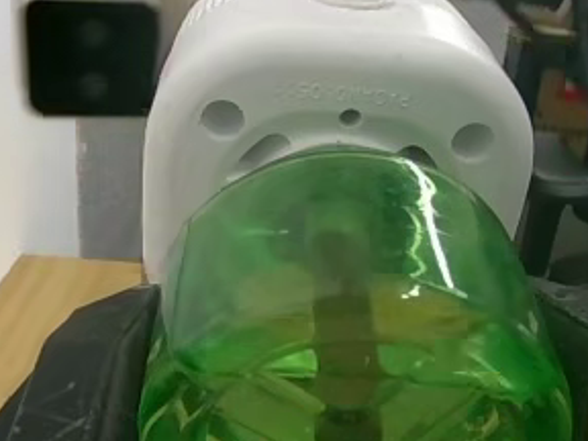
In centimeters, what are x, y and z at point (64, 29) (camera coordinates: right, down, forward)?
(-6.4, -5.3, 22.0)

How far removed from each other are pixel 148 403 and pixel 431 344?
0.027 meters

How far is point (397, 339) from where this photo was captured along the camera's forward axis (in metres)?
0.072

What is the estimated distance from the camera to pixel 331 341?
71mm

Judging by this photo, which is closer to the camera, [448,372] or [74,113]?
[448,372]

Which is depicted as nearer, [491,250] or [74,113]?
[491,250]

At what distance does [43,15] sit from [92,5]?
1.3 cm

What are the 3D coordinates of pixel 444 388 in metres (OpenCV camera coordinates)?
(0.014, 0.015, 0.074)

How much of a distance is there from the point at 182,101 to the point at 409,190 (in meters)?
0.034

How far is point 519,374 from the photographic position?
0.073 m

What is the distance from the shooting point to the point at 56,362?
73 millimetres

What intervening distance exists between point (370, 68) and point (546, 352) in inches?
1.72

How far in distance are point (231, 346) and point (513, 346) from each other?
0.084ft

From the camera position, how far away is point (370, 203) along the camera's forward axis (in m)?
0.084

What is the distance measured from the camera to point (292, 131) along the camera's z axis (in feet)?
0.347

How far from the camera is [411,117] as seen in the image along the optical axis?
0.106 meters

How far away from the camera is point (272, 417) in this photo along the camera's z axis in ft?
0.248

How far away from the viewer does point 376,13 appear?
0.361 ft

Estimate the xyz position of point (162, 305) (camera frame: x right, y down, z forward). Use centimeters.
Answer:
(-1.4, 0.9, 8.5)

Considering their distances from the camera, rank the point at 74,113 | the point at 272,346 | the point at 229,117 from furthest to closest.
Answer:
the point at 74,113
the point at 229,117
the point at 272,346

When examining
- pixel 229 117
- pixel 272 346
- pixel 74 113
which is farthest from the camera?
pixel 74 113
